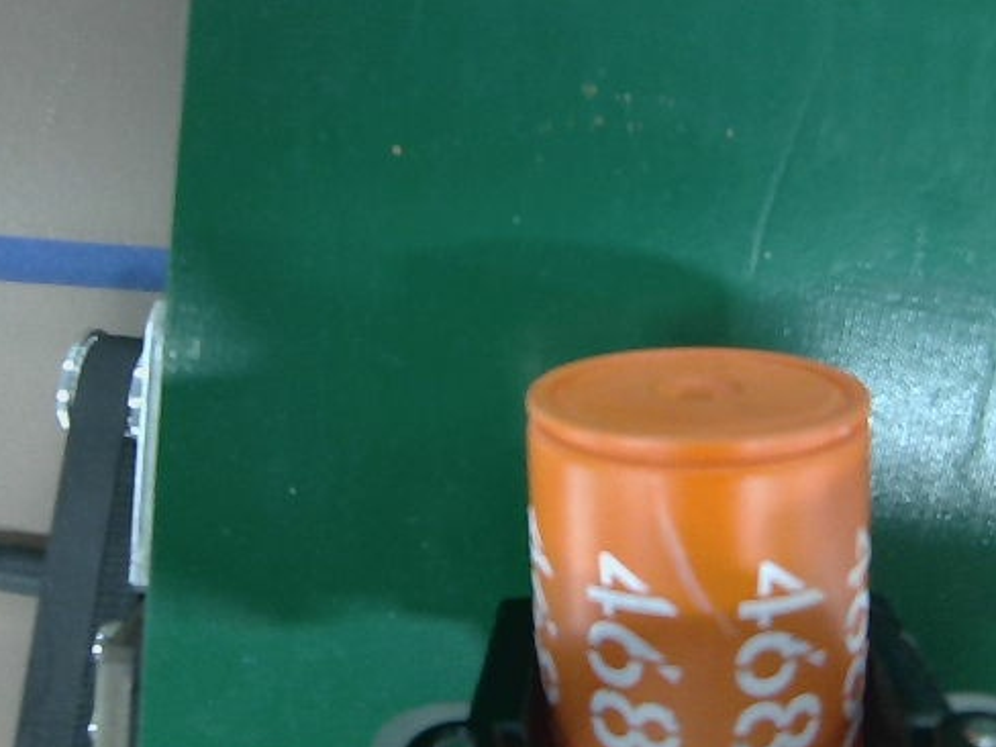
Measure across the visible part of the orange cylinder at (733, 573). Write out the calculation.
Actual span ≈ 4.4 cm
Edges: (533, 573), (866, 573)
Span in the image = 866 − 533 = 333 px
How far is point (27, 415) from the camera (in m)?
0.22
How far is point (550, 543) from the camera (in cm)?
12.4
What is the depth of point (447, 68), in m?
0.14
